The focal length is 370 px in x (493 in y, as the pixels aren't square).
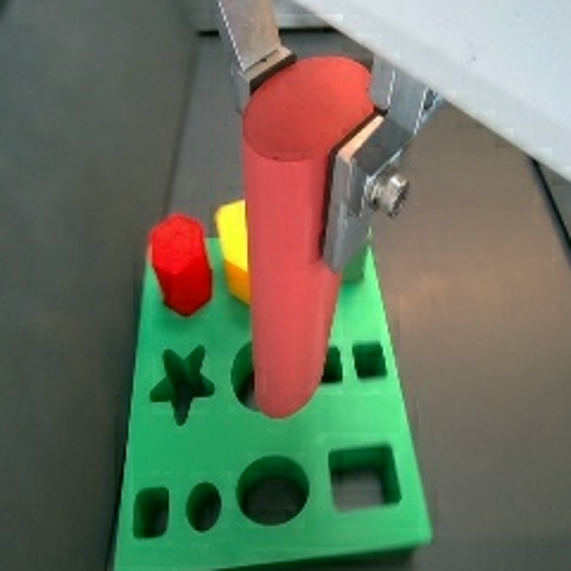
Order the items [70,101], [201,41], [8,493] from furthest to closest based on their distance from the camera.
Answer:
[201,41] > [70,101] > [8,493]

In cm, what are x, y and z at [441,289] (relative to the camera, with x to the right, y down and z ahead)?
(17.6, 0.3, 42.4)

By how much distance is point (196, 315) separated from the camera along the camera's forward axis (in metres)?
0.35

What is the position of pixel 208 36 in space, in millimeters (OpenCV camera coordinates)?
(-137, -330, 652)

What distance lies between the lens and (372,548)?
0.880ft

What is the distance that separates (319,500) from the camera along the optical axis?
28.2 centimetres

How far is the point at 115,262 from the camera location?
15.37 inches

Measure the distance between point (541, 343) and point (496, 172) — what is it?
195mm

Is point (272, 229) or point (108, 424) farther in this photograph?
point (108, 424)

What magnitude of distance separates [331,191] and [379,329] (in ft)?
0.79

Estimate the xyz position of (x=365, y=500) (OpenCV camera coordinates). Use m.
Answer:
(0.069, 0.140, 0.323)

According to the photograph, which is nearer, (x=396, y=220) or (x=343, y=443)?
(x=343, y=443)

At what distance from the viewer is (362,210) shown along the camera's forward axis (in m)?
0.12

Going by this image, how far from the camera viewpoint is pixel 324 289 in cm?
16.1

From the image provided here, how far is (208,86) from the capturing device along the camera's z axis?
0.59 meters

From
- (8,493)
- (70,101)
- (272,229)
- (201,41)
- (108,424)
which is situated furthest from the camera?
(201,41)

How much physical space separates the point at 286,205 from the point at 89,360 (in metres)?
0.29

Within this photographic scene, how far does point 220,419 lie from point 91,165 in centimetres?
25.8

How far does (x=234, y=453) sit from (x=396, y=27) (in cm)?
27.2

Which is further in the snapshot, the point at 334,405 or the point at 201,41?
the point at 201,41

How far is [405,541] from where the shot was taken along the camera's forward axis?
0.27 m

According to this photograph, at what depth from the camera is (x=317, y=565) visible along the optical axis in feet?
0.99

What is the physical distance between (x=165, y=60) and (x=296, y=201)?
0.52 m
